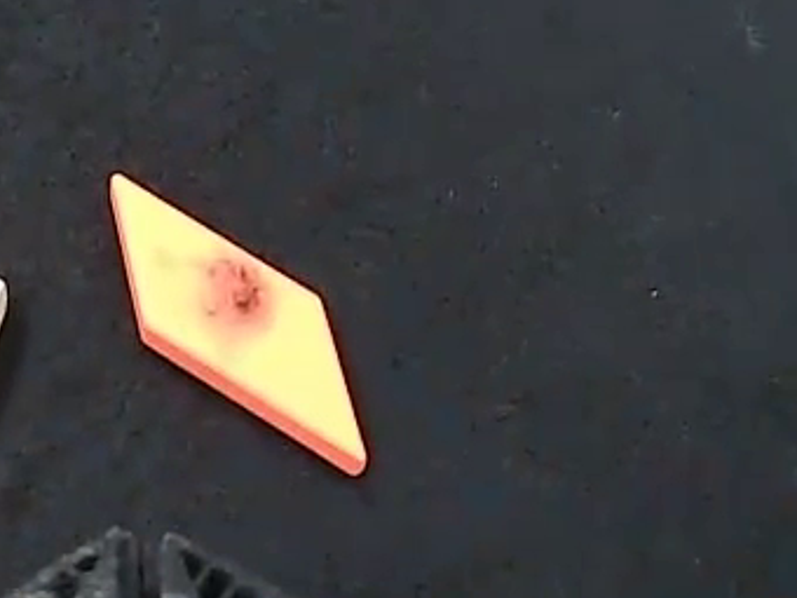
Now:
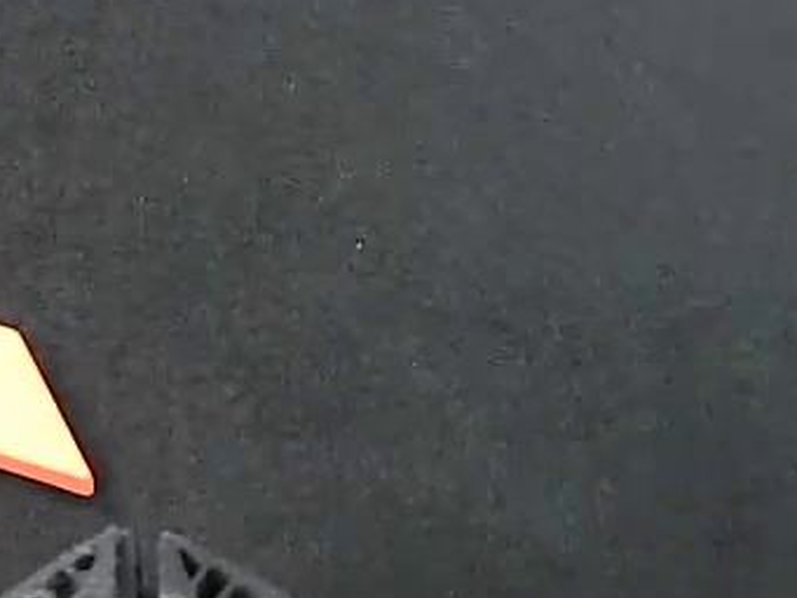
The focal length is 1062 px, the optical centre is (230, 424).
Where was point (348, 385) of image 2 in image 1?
[617, 433]
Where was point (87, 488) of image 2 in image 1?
[356, 469]
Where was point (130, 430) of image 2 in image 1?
[399, 422]
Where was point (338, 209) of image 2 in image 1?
[639, 253]
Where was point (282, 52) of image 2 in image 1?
[612, 77]
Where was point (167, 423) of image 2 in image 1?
[436, 424]
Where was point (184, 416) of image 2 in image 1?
[453, 421]
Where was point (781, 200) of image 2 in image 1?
out of view
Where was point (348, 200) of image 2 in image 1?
[650, 245]
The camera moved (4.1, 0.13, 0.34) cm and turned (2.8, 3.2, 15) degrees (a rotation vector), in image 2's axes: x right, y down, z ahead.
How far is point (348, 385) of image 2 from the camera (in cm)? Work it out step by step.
Same point in image 1: (617, 433)
Lens distortion: small
With the camera's turn undone = (617, 433) rotated by (-2.8, -3.2, -15) degrees = (548, 393)
Parallax in x = 548 - 348 = 200 px
Pixels from centre = 548 - 230 = 318 px
Depth = (focal length * move right - pixels from centre * move ahead) / parallax = (1062 * 4.1 - 318 * 0.34) / 200 = (4354.2 - 108.12) / 200 = 4246.08 / 200 = 21.2 cm
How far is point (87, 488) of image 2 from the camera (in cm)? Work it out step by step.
Same point in image 1: (356, 469)
Lens distortion: small
With the camera's turn undone = (356, 469) rotated by (-2.8, -3.2, -15) degrees = (311, 494)
Parallax in x = 311 - 87 = 224 px
Pixels from centre = 311 - 230 = 81 px
Depth = (focal length * move right - pixels from centre * move ahead) / parallax = (1062 * 4.1 - 81 * 0.34) / 224 = (4354.2 - 27.54) / 224 = 4326.66 / 224 = 19.3 cm
